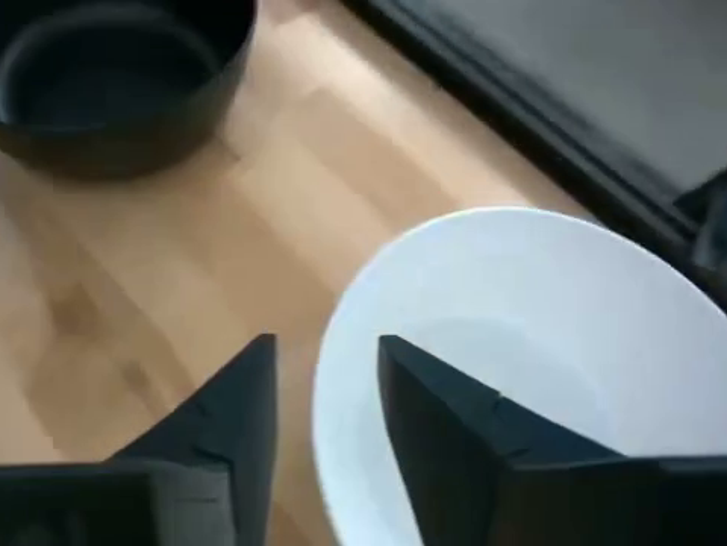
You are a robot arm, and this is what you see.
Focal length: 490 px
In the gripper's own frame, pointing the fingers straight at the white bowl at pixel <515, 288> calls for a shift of 8.8 centimetres right and 2.8 centimetres down.
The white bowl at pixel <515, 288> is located 14.0 centimetres from the end effector's fingertips.
